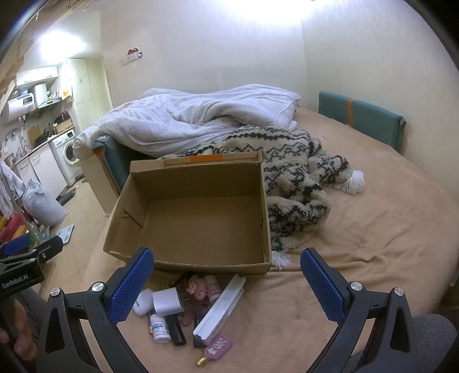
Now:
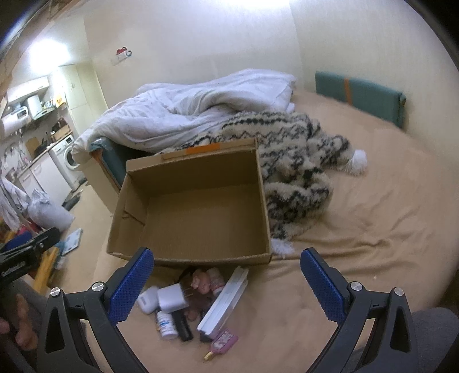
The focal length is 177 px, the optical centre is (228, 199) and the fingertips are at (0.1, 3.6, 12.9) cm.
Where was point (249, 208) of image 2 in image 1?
[249, 219]
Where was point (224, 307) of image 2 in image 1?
[221, 313]
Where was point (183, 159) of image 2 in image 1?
[186, 166]
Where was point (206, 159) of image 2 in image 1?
[209, 168]
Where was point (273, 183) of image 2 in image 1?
[274, 197]
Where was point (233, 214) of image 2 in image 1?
[233, 223]
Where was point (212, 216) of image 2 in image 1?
[212, 224]
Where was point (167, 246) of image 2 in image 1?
[167, 249]
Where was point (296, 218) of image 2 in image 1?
[293, 232]
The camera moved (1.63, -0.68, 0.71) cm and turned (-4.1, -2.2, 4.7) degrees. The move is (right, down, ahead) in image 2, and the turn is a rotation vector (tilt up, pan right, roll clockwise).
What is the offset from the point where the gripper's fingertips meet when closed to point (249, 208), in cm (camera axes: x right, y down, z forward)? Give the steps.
Match in image 1: (249, 219)
Lens distortion: small
With the camera's turn undone = (249, 219) rotated by (4.1, 2.2, -4.7) degrees = (257, 204)
Disparity in x = 257 - 249 = 8 px, too small to triangulate
Depth by eye ≈ 35.5 cm
Right of the camera = (x - centre x) * depth / focal length = (249 - 228) * 35.5 / 177 = 4.2 cm
Down from the camera = (y - centre y) * depth / focal length = (208 - 199) * 35.5 / 177 = 1.8 cm
Offset = (right, down, depth) - fingertips = (4.2, 1.8, 35.5) - (0.1, 3.6, 12.9) = (4.1, -1.8, 22.6) cm
Would closing now pinch that exact spot? no
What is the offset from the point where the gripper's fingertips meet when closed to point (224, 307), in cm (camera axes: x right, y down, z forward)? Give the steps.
Match in image 1: (221, 313)
Lens distortion: too large to triangulate
Depth by eye ≈ 21.2 cm
Right of the camera ≈ -0.5 cm
Down from the camera ≈ 15.0 cm
Offset = (right, down, depth) - fingertips = (-0.5, 15.0, 21.2) - (0.1, 3.6, 12.9) = (-0.6, 11.4, 8.3) cm
Would closing now pinch that exact spot? no
